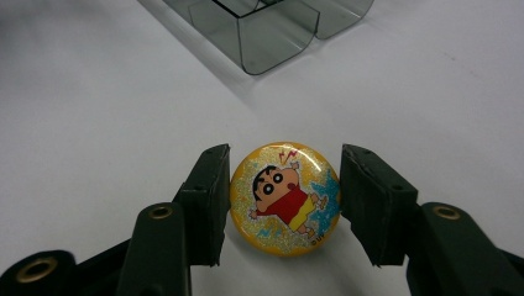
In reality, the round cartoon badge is 1.4 inches wide.
